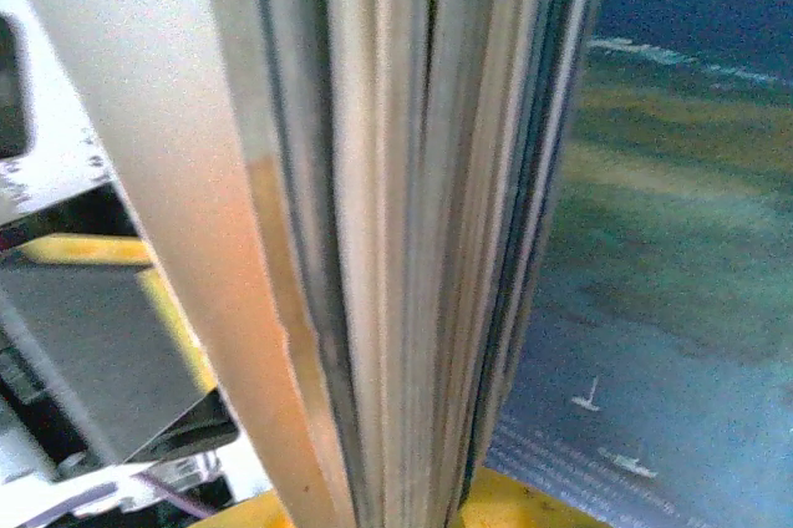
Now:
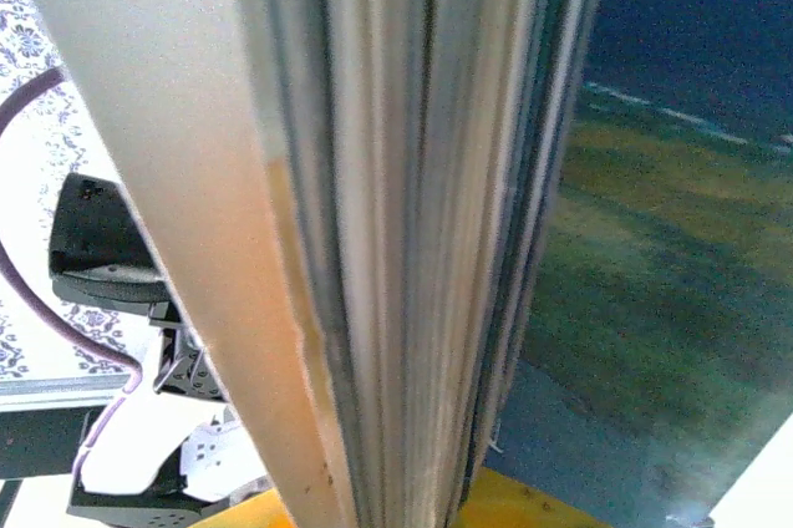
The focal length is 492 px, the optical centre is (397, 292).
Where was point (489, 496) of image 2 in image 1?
on the gripper
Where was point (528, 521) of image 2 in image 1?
on the gripper
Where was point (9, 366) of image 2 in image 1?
out of view
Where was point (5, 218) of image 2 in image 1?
out of view
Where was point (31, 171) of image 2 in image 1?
out of view
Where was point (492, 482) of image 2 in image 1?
on the gripper
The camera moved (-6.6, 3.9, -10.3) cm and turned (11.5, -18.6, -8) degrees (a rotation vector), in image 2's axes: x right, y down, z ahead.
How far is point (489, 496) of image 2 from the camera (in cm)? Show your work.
Match in image 1: it moves with the camera, so can't triangulate
Depth by eye ≈ 7.3 cm
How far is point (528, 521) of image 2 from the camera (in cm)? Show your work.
Match in image 1: it moves with the camera, so can't triangulate
Depth by eye ≈ 6.8 cm
